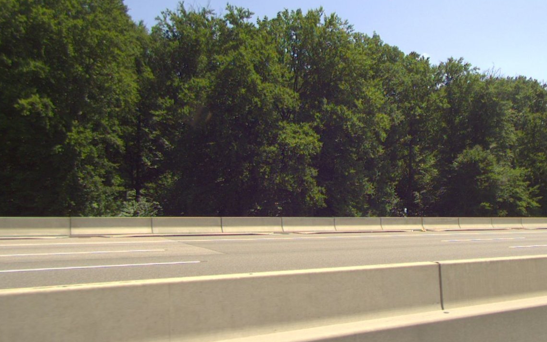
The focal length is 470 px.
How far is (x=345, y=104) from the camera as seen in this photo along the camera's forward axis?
50980 mm

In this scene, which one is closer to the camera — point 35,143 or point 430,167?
point 35,143

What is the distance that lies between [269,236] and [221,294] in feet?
58.6

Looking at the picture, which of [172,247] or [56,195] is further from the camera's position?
[56,195]

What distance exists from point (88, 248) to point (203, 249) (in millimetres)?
3585

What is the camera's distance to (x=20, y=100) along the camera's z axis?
35.9 meters

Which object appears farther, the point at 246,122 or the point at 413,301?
the point at 246,122

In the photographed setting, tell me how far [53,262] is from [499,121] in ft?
230

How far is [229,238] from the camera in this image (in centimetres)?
2030

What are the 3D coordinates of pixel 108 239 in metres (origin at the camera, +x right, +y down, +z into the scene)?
(-6.56, 2.66, 19.21)

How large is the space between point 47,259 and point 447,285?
10.5 m

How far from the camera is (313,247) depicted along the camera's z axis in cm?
1642

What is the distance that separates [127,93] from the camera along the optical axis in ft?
145

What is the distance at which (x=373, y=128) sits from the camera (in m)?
52.4

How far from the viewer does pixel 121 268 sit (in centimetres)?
1057

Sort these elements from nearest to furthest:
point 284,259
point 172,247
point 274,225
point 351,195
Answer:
1. point 284,259
2. point 172,247
3. point 274,225
4. point 351,195

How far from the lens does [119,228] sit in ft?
72.6

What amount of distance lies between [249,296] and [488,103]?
7176 cm

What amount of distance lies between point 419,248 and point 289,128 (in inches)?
1198

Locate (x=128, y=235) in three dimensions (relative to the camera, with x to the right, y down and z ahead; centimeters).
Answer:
(-653, 281, 2167)

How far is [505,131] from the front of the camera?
68177mm

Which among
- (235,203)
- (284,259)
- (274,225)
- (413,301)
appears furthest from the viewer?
(235,203)

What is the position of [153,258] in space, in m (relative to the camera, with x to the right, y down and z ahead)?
(-3.19, 2.24, 12.71)
